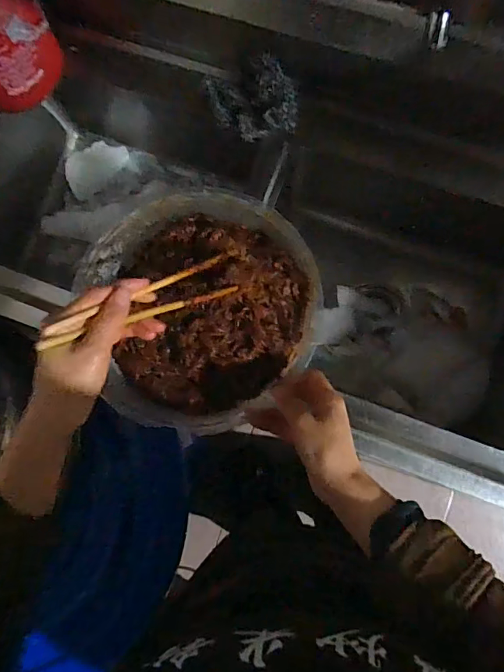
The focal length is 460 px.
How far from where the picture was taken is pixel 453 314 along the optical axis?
2.581ft

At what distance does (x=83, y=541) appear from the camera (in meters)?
0.67

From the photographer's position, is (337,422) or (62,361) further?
(337,422)

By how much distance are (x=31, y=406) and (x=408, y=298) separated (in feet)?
2.13

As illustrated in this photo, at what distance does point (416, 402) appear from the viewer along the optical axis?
29.85 inches

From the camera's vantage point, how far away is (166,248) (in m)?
0.55

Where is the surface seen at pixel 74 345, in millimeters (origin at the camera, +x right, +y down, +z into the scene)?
(-145, 7, 373)

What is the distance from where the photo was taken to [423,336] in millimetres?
783

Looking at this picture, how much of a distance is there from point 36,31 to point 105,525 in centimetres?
69.5

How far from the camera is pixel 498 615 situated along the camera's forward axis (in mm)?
315

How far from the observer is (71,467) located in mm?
685

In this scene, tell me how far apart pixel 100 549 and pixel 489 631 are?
544 millimetres

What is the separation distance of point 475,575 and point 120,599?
1.713ft

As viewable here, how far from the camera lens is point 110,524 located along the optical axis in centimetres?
68.7

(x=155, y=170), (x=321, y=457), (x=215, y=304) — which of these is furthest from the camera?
(x=155, y=170)

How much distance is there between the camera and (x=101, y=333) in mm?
382

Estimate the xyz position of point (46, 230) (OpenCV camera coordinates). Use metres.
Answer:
(-0.367, -0.189, 0.815)

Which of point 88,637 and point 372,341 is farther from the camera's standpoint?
point 372,341

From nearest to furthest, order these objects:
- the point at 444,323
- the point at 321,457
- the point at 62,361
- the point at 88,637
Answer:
the point at 62,361 < the point at 321,457 < the point at 88,637 < the point at 444,323

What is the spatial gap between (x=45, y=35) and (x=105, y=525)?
2.301 feet

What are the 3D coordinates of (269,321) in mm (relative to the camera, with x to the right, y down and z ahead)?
(20, -16, 518)

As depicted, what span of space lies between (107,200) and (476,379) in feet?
2.36

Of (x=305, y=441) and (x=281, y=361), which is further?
(x=281, y=361)
